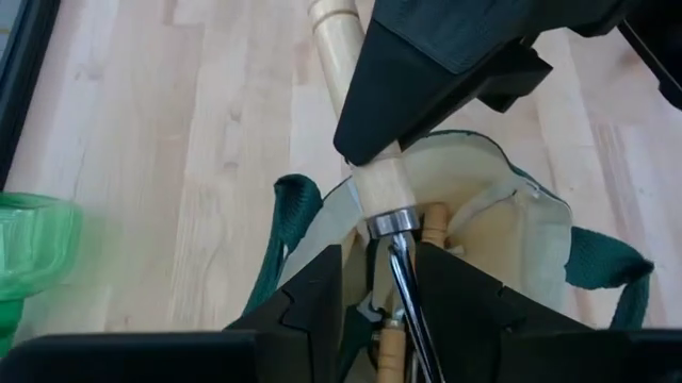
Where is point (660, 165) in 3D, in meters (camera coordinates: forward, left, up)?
(0.309, -0.286, 0.027)

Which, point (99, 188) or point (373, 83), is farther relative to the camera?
point (99, 188)

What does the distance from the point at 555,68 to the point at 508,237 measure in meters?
0.262

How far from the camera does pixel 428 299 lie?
0.093 m

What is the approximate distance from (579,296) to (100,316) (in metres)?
0.382

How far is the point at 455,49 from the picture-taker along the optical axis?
88mm

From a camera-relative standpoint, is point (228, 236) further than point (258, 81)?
No

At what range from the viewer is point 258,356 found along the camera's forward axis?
3.6 centimetres

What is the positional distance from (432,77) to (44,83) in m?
0.406

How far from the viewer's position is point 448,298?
80 mm

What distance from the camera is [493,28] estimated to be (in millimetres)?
84

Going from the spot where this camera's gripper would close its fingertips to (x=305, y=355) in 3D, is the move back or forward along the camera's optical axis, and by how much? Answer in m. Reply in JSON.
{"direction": "back", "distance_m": 0.053}

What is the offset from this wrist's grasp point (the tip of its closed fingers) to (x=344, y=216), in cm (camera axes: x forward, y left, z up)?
(5.1, 1.0, 0.9)

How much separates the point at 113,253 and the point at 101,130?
0.119 meters

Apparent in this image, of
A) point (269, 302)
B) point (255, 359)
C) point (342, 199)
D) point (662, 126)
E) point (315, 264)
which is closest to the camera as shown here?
point (255, 359)

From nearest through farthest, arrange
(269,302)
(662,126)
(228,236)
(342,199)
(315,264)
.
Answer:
(269,302)
(315,264)
(342,199)
(228,236)
(662,126)

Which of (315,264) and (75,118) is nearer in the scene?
(315,264)

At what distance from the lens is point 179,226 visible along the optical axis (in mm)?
292

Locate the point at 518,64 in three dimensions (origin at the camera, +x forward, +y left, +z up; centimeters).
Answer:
(11.9, -6.0, 4.5)

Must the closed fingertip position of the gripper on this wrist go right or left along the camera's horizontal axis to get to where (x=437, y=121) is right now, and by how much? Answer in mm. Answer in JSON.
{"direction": "right", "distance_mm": 22}

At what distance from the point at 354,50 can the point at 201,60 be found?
0.286 metres

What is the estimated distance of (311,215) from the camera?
0.489ft

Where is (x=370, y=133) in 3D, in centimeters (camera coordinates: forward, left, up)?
(9.8, -0.8, 1.8)

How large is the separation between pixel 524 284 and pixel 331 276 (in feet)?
0.361

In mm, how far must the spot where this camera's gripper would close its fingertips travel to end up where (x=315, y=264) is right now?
27

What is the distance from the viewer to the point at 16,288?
23.4 centimetres

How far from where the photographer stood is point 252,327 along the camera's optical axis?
2.28 inches
